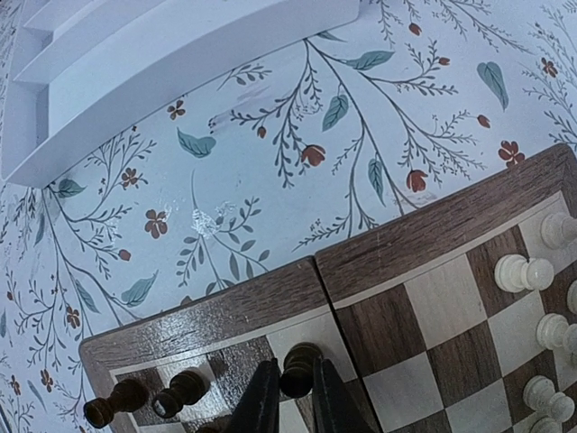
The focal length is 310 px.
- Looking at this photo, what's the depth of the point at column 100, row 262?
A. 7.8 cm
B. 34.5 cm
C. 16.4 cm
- C
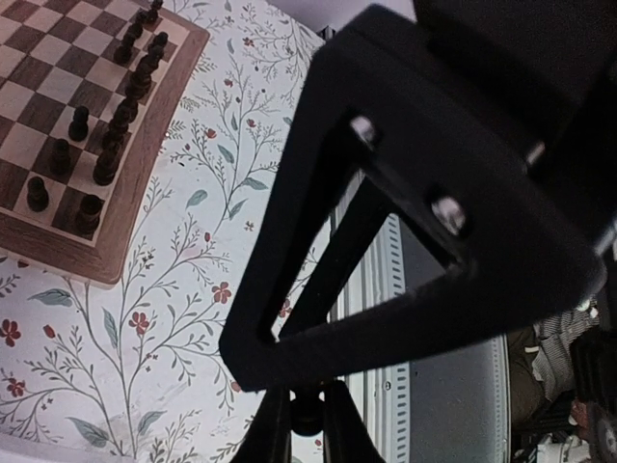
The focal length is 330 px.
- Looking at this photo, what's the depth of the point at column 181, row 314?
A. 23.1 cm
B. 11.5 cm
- A
